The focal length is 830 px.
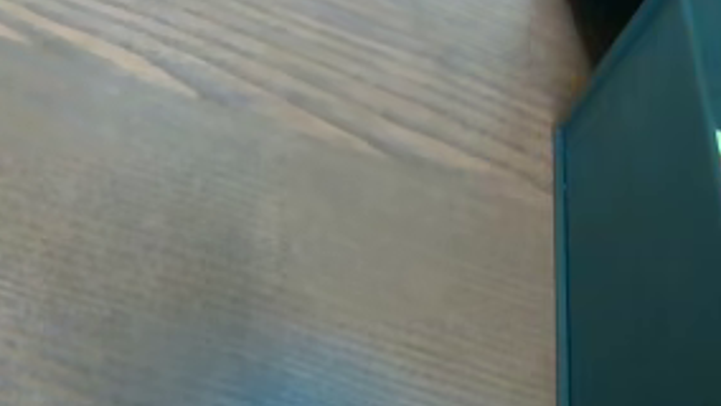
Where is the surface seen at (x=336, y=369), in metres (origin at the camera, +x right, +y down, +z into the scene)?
(-0.007, 0.050, 0.246)

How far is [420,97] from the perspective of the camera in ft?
1.137

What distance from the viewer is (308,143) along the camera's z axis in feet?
1.006

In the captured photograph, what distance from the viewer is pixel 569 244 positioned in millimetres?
311

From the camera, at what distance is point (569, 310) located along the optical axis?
0.290 metres

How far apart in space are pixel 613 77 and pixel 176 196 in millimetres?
177

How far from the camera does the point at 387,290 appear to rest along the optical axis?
273 mm

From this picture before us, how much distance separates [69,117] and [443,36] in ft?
0.580

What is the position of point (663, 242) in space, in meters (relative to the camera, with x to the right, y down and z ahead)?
(0.088, 0.012, 0.247)

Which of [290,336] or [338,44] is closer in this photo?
[290,336]

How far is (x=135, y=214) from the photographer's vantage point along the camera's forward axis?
0.845 feet

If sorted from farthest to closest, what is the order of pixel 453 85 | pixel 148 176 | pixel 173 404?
pixel 453 85 → pixel 148 176 → pixel 173 404

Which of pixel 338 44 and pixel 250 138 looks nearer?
pixel 250 138

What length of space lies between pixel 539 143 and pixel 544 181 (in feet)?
0.073

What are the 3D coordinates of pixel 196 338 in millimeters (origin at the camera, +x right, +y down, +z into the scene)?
(-48, 40, 236)

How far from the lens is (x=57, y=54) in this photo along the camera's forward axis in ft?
0.959

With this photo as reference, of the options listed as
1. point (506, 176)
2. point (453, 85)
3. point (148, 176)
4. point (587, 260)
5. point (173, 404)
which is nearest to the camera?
point (173, 404)

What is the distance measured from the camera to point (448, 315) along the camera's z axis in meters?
0.275

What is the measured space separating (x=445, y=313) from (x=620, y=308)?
55mm

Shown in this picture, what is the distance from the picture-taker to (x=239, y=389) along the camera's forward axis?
0.230 meters

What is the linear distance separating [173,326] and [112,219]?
4.2 centimetres

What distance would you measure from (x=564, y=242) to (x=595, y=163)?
0.031m

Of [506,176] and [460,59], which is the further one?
[460,59]
